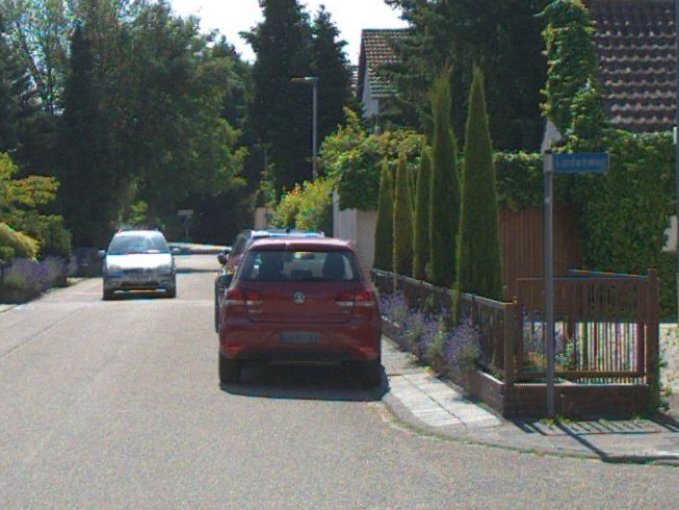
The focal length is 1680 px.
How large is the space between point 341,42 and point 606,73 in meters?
38.2

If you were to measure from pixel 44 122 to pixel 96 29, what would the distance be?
207 inches

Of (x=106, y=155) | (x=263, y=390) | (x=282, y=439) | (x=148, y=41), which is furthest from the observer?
(x=148, y=41)

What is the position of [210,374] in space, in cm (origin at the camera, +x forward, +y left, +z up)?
(1855, 143, -126)

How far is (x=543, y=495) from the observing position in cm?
1020

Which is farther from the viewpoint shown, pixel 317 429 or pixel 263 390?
pixel 263 390

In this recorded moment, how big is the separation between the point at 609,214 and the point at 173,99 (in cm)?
4136

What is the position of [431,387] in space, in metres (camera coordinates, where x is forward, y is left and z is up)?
(16.92, -0.91, -1.27)

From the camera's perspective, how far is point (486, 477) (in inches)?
434

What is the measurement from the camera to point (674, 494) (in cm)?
1025

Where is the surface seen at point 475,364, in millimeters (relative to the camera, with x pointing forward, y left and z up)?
(16050, -1289, -990)

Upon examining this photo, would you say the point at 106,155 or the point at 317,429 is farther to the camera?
the point at 106,155

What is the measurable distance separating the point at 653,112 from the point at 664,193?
153 centimetres

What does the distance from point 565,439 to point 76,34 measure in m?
52.1

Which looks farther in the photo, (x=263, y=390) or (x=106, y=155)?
(x=106, y=155)

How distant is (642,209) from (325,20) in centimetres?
4078

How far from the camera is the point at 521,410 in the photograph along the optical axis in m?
14.4

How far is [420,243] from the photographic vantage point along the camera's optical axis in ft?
70.4

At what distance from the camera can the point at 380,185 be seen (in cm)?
2881

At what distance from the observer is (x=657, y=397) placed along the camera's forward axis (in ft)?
47.5

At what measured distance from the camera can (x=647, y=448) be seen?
1260 cm

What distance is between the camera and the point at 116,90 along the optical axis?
6540 centimetres

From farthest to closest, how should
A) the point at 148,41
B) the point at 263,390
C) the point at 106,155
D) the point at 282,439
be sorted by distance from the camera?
the point at 148,41
the point at 106,155
the point at 263,390
the point at 282,439
